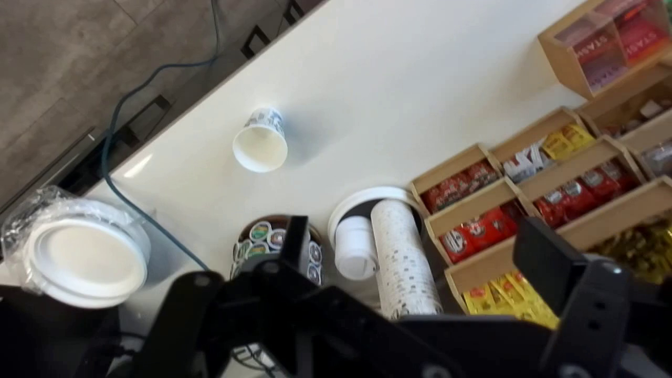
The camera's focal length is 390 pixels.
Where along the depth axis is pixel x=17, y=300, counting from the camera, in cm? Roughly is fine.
Approximately 89 centimeters
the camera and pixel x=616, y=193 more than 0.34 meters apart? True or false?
True
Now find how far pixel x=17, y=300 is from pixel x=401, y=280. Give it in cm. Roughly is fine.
Approximately 89 centimeters
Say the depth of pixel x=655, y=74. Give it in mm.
Approximately 676 millimeters
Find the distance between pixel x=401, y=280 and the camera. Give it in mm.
Approximately 640 millimeters
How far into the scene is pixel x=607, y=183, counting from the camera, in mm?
Approximately 613 millimeters
